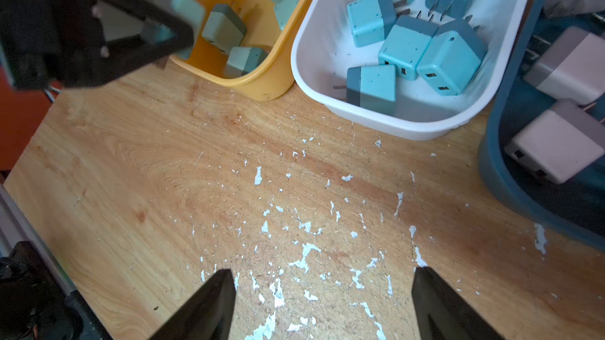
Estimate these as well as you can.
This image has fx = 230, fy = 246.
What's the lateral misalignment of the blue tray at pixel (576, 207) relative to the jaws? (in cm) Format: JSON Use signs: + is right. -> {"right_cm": 18.6}
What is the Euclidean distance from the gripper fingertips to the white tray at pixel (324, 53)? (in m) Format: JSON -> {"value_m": 0.217}
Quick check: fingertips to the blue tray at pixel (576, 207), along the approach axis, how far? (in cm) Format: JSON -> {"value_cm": 7.3}
